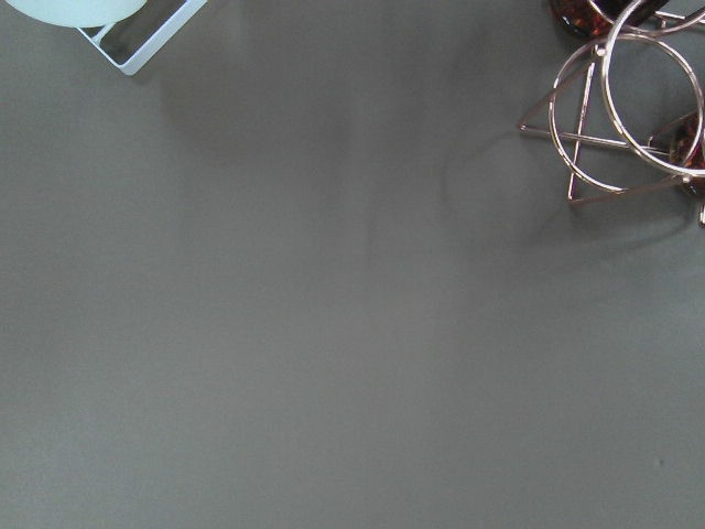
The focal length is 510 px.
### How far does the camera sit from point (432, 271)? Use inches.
About 13.4 inches.

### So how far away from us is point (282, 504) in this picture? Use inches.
About 13.4 inches.

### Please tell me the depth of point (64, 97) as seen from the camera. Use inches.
About 13.1 inches.

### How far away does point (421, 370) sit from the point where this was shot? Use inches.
About 13.4 inches.

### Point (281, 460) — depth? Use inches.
About 13.3 inches.

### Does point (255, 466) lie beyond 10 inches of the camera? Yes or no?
Yes.

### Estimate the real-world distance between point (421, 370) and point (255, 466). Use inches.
About 5.0 inches.

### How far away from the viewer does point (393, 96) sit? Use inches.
About 13.4 inches.

